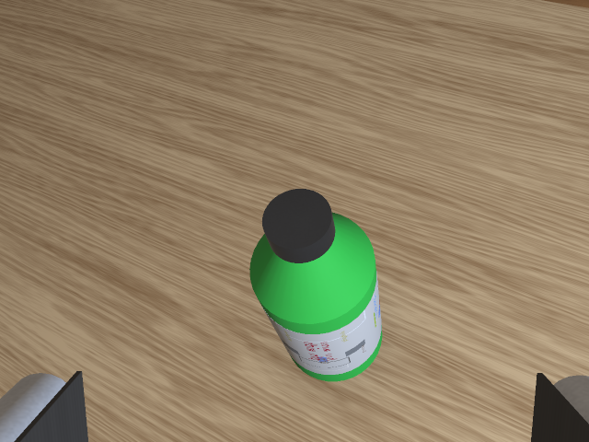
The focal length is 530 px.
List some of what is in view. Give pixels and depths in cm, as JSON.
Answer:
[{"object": "bottle", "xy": [318, 285], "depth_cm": 23.7}]

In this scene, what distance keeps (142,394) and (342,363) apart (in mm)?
136

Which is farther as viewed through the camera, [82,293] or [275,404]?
[82,293]

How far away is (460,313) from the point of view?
33.5 cm

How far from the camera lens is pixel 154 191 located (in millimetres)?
430

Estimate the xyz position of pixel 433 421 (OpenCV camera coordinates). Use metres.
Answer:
(0.079, 0.114, 0.305)

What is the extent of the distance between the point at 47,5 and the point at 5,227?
30.0 centimetres

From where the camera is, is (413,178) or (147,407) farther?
(413,178)

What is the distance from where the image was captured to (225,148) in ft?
1.449

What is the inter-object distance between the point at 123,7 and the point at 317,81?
25.4 centimetres

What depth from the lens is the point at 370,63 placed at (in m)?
0.465

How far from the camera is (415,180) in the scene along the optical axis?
1.290 feet

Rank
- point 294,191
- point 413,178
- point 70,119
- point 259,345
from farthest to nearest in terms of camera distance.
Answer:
point 70,119, point 413,178, point 259,345, point 294,191

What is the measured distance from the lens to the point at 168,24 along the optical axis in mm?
544

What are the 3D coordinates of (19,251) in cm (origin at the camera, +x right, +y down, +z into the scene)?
(-21.7, 2.4, 42.2)

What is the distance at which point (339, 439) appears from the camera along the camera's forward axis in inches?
12.13

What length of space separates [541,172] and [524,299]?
0.100m

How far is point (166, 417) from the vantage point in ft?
1.090
